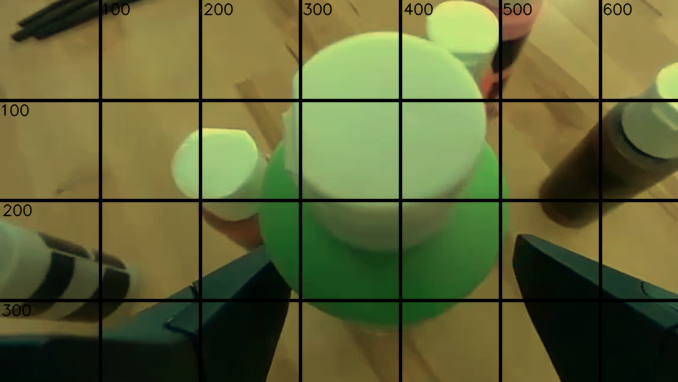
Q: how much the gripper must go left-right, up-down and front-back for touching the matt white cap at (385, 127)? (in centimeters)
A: left 0.9 centimetres; up 4.5 centimetres; back 4.2 centimetres
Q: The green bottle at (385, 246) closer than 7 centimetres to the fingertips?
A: yes
